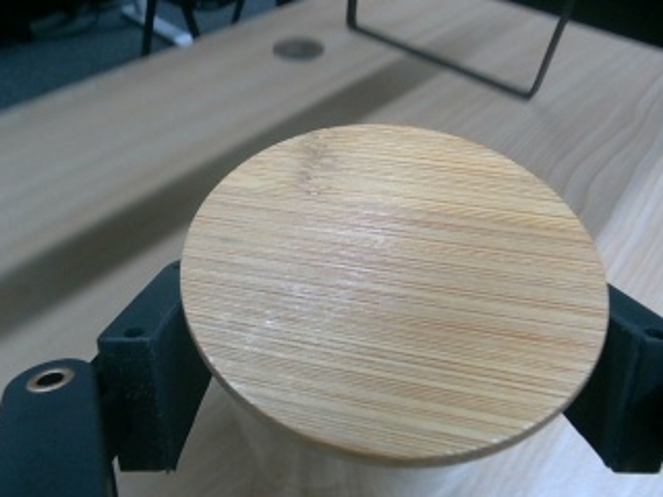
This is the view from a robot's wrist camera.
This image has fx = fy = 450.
Locate the lid with one point.

392,282

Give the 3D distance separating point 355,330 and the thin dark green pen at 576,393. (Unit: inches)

thin dark green pen not visible

Give me the depth of point 274,379. (Unit: inches)

about 2.5 inches

Give me the depth of point 574,266. (Unit: inches)

about 3.1 inches

